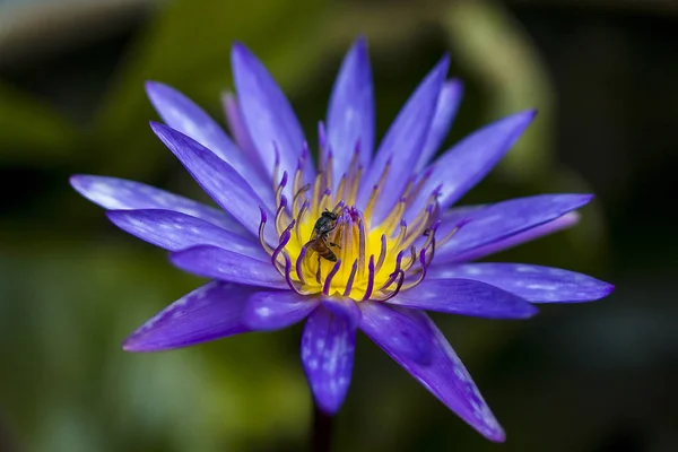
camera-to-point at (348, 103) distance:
11 inches
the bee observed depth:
11 inches
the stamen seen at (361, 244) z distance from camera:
11 inches
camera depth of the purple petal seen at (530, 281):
10 inches
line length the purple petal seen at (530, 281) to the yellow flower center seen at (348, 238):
2 inches
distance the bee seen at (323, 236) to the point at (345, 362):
2 inches
